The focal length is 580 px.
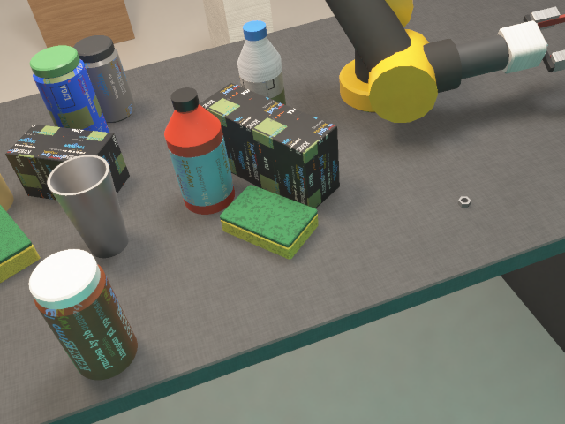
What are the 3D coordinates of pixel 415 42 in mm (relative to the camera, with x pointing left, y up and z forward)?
(-174, 222, 768)

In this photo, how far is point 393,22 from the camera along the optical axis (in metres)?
0.748

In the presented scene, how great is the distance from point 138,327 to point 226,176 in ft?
0.695

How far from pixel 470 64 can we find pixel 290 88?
11.27 inches

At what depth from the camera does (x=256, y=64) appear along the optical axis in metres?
0.763

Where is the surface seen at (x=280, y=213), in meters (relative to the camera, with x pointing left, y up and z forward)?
(0.003, -0.002, 0.694)

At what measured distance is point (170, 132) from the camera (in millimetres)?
676

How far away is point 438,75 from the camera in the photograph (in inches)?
29.84

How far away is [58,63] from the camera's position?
2.521 ft

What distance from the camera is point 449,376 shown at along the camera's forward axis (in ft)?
4.607

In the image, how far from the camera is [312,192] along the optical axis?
2.322ft

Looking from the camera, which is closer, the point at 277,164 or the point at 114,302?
the point at 114,302

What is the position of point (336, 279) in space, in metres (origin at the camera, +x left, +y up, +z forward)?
(-0.060, -0.075, 0.649)

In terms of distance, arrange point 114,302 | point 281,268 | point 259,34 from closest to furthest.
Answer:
point 114,302, point 281,268, point 259,34

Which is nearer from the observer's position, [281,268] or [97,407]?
[97,407]

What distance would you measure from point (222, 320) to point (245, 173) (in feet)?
0.731

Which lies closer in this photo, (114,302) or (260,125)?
(114,302)

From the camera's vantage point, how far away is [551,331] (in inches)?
56.95

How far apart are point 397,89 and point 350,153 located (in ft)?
0.357

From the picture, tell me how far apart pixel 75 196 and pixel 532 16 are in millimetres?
636

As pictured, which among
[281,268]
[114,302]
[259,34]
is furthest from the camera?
[259,34]

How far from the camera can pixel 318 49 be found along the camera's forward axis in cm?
101.5

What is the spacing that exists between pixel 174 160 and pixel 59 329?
0.825ft
